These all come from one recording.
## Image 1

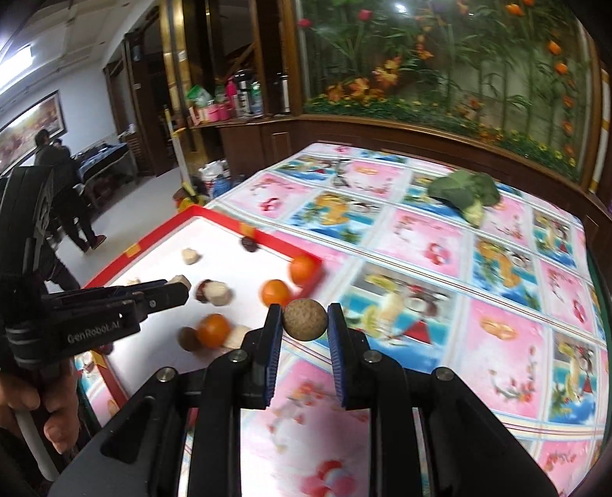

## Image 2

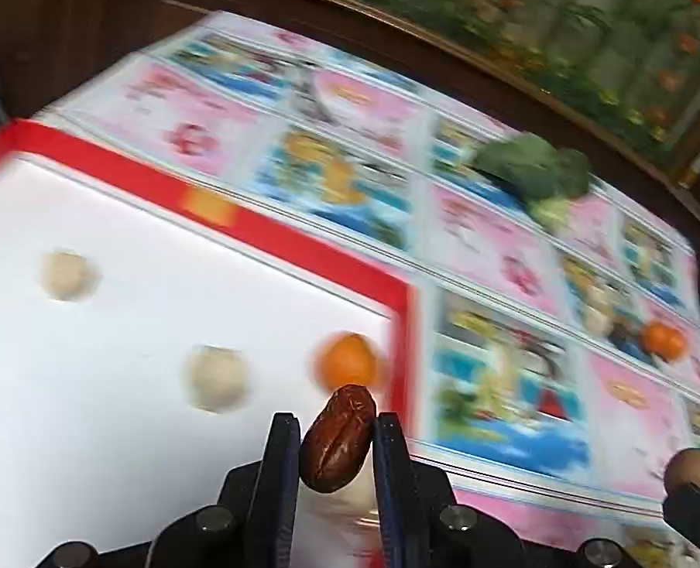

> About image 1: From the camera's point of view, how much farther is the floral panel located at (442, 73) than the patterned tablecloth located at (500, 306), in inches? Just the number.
22.2
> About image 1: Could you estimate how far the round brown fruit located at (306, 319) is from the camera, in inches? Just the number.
4.3
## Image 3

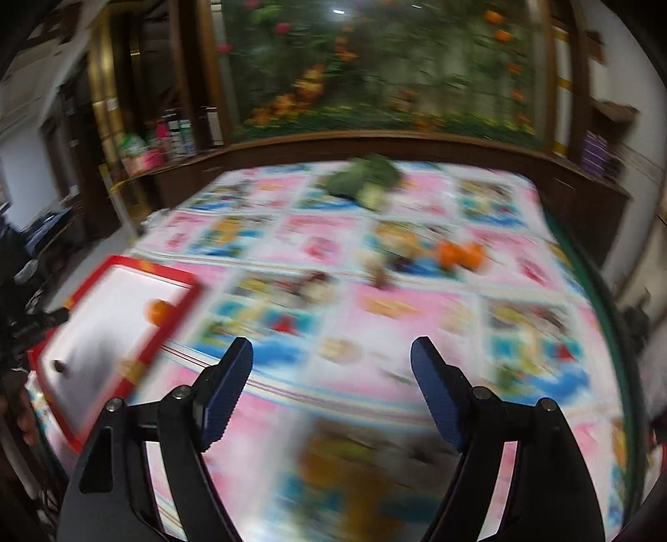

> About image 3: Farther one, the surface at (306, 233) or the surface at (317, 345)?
surface at (306, 233)
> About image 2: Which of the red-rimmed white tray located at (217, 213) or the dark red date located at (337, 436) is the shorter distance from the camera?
dark red date
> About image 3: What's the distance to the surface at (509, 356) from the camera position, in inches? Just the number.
6.8
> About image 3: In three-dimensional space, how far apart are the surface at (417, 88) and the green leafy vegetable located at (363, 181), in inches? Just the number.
37.2
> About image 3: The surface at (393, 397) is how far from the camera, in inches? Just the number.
6.6
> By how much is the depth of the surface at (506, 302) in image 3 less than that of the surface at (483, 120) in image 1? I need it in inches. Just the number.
22.1
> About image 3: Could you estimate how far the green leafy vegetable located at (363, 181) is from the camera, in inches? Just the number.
14.6
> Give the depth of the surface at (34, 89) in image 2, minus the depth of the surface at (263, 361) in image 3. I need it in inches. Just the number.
34.7
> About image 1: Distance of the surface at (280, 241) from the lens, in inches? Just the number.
11.0
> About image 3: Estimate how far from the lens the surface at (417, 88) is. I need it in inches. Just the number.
35.2
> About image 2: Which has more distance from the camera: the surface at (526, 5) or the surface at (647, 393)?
surface at (526, 5)
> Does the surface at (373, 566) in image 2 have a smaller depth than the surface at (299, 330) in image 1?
No
